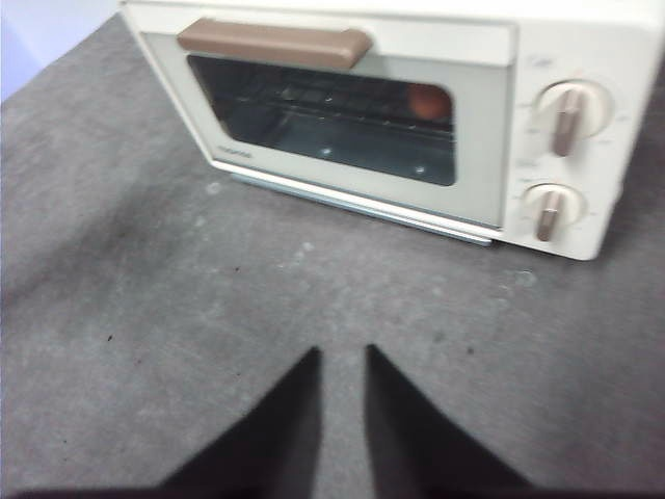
Q: How far would I have to move to get from the spot at pixel (302, 342) to the spot at pixel (575, 245) in a straight line? Measure in meters. Format: JSON
A: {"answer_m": 0.212}
Q: Tell me how far into the scene the oven at (488, 52) sits, measured from the camera. Measure in meters. Format: JSON
A: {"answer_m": 0.247}
